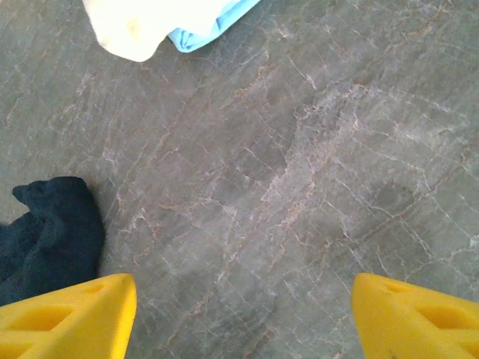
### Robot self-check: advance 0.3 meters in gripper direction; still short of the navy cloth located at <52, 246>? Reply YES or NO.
NO

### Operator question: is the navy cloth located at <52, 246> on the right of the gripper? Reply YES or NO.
NO

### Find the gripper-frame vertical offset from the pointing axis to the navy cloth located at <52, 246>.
down: 0.090 meters

